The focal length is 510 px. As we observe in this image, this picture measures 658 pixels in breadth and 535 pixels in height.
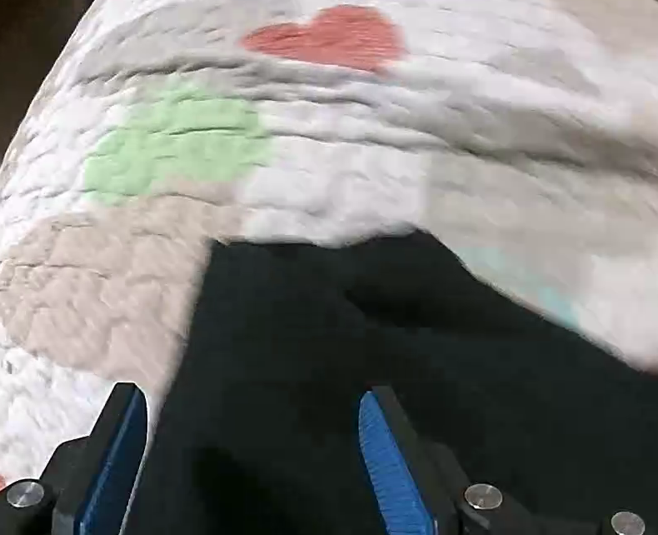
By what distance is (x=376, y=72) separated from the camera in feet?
0.826

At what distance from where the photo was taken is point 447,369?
7.17 inches

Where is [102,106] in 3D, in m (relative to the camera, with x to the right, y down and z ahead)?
(-0.136, -0.099, 0.281)

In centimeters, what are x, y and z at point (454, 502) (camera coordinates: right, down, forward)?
(2.2, 3.8, 7.7)

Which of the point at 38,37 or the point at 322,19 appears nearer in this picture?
the point at 322,19

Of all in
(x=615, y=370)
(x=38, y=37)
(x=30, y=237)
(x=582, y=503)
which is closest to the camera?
(x=582, y=503)

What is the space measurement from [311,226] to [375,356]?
8.2cm

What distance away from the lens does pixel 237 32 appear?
0.289 metres

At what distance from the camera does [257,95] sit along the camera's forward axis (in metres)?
0.267

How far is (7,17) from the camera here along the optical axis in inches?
36.31

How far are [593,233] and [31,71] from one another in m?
0.988

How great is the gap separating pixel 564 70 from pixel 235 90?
194 mm

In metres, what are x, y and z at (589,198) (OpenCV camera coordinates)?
(0.134, -0.034, 0.237)

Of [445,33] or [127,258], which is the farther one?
[445,33]

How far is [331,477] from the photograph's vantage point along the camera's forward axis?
156 mm

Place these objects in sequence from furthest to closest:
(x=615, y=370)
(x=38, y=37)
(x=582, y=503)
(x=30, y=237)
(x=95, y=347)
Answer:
(x=38, y=37)
(x=30, y=237)
(x=95, y=347)
(x=615, y=370)
(x=582, y=503)

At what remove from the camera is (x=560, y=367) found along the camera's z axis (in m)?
0.188

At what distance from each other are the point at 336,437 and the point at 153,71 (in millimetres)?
242

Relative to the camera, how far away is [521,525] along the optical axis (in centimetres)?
7.0

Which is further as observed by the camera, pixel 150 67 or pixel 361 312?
pixel 150 67

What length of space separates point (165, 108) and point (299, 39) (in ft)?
0.294

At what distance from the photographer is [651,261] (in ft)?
0.735

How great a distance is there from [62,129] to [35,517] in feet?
0.904
